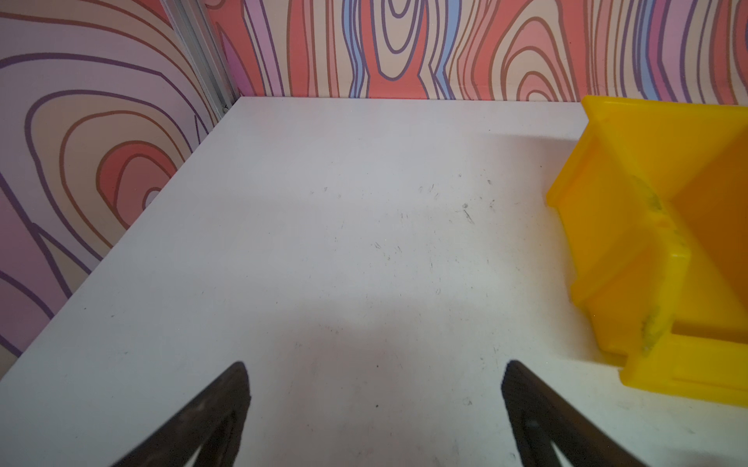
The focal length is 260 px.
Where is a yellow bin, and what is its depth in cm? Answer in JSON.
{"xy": [648, 193], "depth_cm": 13.6}
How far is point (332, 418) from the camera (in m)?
0.15
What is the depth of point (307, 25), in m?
0.36
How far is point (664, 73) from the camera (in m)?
0.36
